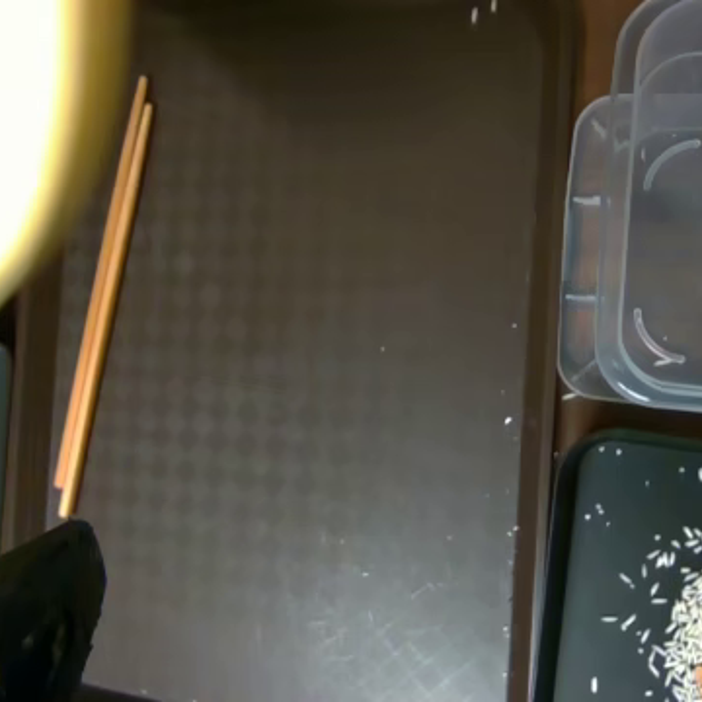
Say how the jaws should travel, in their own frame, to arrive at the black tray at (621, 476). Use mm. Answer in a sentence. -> Using the gripper's own axes, the move from the fingertips to the black tray at (621, 476) is 97 mm right, 102 mm down and 168 mm forward.
